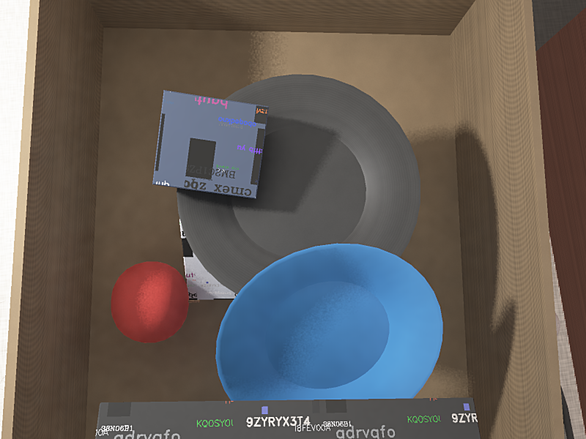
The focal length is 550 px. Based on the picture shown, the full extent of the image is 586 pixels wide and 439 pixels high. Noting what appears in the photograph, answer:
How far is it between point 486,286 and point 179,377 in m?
0.315

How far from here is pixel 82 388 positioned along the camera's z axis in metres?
0.526

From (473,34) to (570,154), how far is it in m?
0.687

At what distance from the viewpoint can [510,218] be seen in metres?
0.470

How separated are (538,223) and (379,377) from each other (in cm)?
17.7

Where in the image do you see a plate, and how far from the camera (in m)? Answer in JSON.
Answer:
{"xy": [309, 181], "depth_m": 0.463}

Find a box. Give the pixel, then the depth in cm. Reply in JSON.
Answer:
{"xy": [210, 144], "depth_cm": 42.7}

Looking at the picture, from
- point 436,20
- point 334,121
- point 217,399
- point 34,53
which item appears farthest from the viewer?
point 436,20

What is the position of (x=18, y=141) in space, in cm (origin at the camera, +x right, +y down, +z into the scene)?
(-28.9, -8.2, 57.6)

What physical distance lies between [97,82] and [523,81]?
1.363 feet

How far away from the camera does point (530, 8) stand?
0.446 meters

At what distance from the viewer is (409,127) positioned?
1.972 ft

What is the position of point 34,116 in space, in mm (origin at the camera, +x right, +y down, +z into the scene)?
(-196, -78, 412)

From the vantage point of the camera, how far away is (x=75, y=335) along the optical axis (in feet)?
1.662

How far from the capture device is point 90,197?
0.550 meters

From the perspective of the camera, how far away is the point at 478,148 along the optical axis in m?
0.538

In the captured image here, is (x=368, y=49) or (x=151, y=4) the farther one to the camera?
(x=368, y=49)

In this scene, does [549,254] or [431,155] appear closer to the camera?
[549,254]

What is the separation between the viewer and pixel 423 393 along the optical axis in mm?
561
